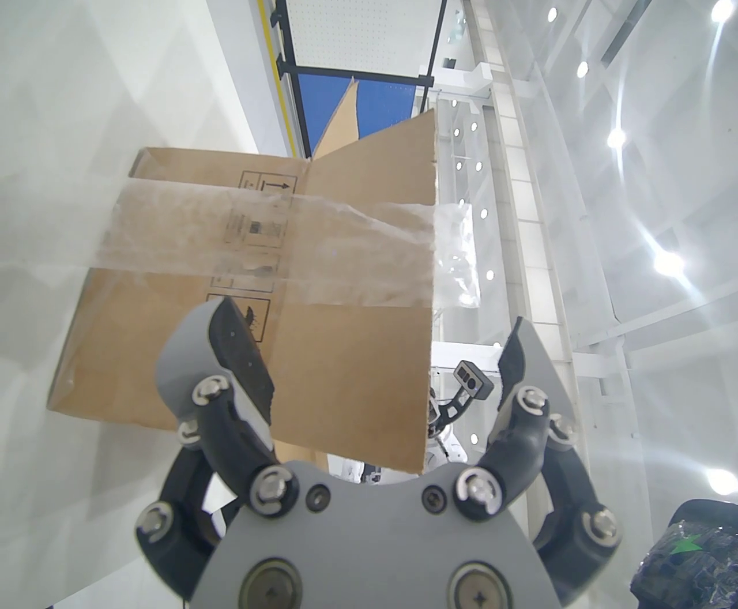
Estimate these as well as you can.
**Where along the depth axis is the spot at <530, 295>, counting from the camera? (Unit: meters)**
~5.53 m

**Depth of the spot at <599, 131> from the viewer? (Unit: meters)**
~4.64 m

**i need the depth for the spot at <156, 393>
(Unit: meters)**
~0.19 m

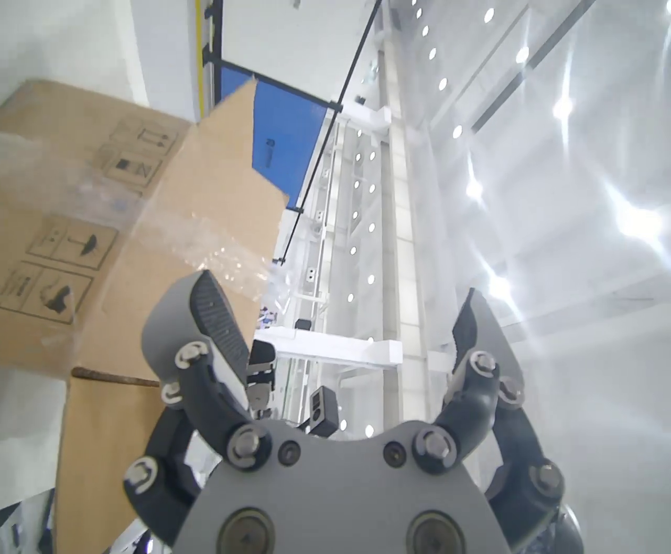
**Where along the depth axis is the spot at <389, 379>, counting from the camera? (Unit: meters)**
~6.08 m

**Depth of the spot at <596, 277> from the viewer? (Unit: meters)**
~3.43 m

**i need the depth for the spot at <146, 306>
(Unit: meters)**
~0.17 m

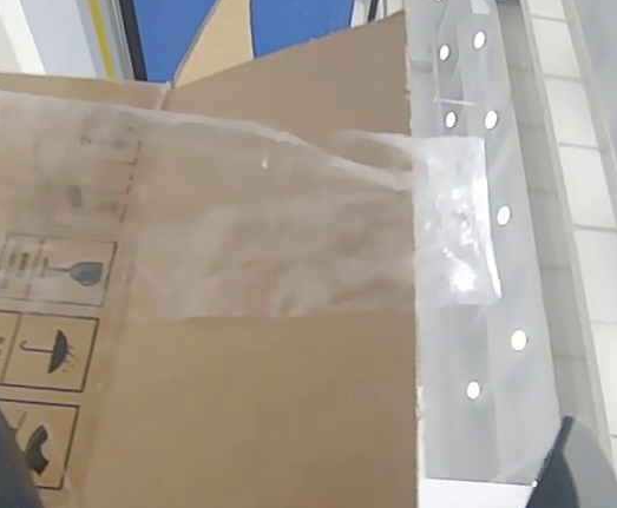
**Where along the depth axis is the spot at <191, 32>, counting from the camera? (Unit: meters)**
~2.66 m

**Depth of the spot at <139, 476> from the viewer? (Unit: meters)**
~0.18 m

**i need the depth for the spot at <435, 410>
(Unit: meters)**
~6.72 m

